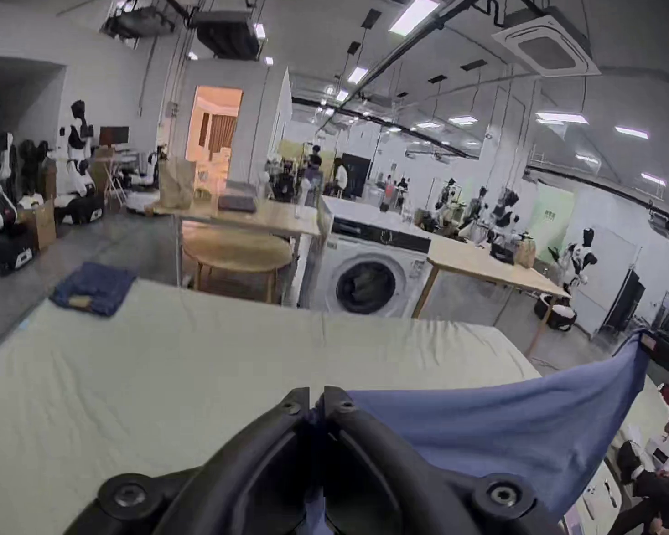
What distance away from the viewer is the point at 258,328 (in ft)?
2.547

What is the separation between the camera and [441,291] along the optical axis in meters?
3.124

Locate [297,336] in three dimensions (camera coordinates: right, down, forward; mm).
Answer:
(-116, 219, 789)

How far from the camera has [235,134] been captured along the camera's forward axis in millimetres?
5007

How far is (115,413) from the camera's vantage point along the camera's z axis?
0.348 metres

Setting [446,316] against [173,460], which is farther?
[446,316]

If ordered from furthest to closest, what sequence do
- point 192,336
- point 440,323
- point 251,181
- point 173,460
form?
point 251,181, point 440,323, point 192,336, point 173,460

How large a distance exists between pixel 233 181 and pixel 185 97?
233.9 cm

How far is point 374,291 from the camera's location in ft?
4.953

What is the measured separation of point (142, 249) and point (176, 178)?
1.476m

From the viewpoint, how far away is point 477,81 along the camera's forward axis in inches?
222.90

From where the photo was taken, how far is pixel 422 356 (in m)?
0.845

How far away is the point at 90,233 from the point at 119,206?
1.154 m

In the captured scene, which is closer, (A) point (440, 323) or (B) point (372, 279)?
(A) point (440, 323)

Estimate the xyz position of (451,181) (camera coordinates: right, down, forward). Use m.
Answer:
(3.021, -2.213, 6.063)

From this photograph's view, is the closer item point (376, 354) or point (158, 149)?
point (376, 354)

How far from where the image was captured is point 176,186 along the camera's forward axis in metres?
1.103

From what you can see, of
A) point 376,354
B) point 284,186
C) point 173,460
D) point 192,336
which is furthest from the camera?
point 284,186

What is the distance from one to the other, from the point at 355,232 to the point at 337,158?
19.163ft

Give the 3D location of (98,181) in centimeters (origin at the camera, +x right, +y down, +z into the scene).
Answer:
(-356.2, -137.2, 271.0)

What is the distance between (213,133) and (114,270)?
603.6cm

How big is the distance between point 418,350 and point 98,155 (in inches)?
199.07

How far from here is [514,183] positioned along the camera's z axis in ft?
17.795
